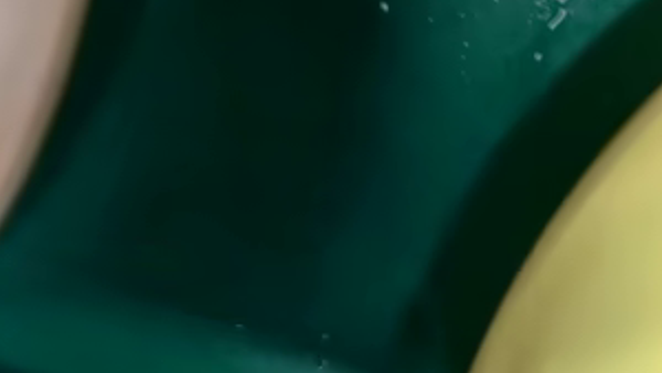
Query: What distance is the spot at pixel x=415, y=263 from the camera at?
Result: 0.099 m
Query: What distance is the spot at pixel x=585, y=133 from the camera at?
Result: 0.090 m
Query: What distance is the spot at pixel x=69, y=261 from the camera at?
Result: 0.103 m
